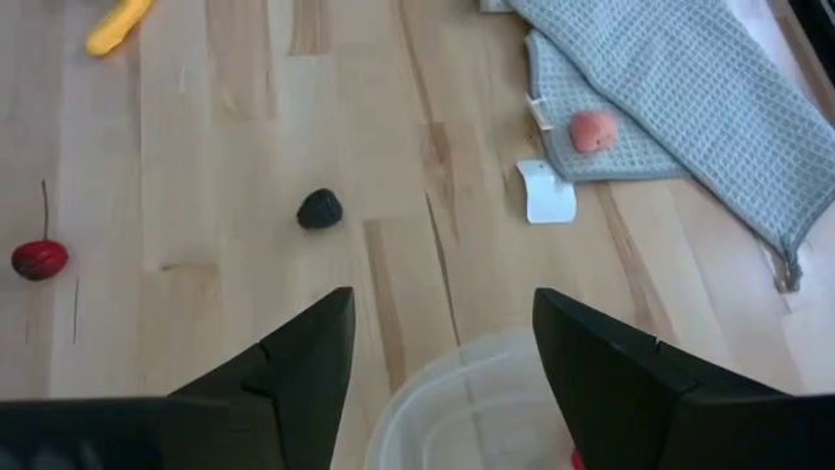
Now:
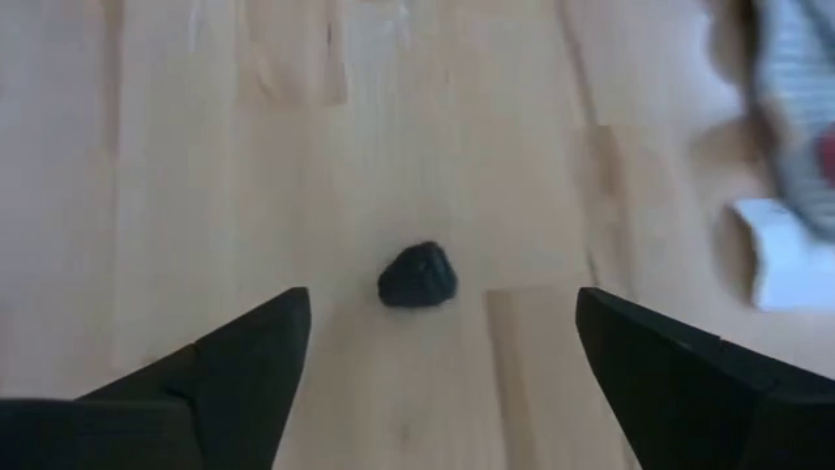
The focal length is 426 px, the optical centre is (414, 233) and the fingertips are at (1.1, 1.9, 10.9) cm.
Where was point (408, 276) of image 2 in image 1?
[312, 208]
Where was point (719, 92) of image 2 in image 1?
[510, 99]
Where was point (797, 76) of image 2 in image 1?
[555, 87]
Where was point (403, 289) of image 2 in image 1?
[310, 216]
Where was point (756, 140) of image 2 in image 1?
[530, 125]
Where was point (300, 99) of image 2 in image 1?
[250, 115]
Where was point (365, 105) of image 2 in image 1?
[291, 117]
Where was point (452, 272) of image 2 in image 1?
[338, 205]
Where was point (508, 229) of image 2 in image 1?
[377, 183]
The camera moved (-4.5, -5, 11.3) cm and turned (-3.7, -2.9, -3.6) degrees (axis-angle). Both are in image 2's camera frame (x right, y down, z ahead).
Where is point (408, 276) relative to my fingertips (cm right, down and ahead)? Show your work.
In image 1: (312, 208)
Lens distortion: small
Corrected for the turn = (312, 208) rotated by (3.7, 2.9, 3.6) degrees = (337, 175)
Shift in y = 175 - 276 = -101 px
Pixels from centre = 175 - 233 = -58 px
Depth = (focal length * move down - pixels from centre * move ahead) / shift = (426 * (-5) - (-58) * 11.3) / (-101) = (-2130 - (-655.4)) / (-101) = -1474.6 / (-101) = 14.6 cm
Right of the camera = (x - centre x) * depth / focal length = (408 - 414) * 14.6 / 426 = -0.2 cm
Down from the camera = (y - centre y) * depth / focal length = (276 - 233) * 14.6 / 426 = 1.5 cm
From the fingertips = (right, down, depth) - fingertips = (-0.2, 1.5, 14.6) - (1.1, 1.9, 10.9) = (-1.3, -0.4, 3.7) cm
Between the fingers? no
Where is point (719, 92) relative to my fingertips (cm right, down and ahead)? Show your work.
In image 1: (510, 99)
Lens distortion: small
Corrected for the turn = (510, 99) rotated by (3.7, 2.9, 3.6) degrees = (545, 73)
Shift in x = 545 - 719 = -174 px
Pixels from centre = 545 - 414 = 131 px
Depth = (focal length * move right - pixels from centre * move ahead) / shift = (426 * (-4.5) - 131 * 11.3) / (-174) = (-1917 - 1480.3) / (-174) = -3397.3 / (-174) = 19.5 cm
Right of the camera: about 14.2 cm
Down from the camera: about -6.6 cm
From the fingertips = (right, down, depth) - fingertips = (14.2, -6.6, 19.5) - (1.1, 1.9, 10.9) = (13.1, -8.5, 8.6) cm
Between the fingers? no
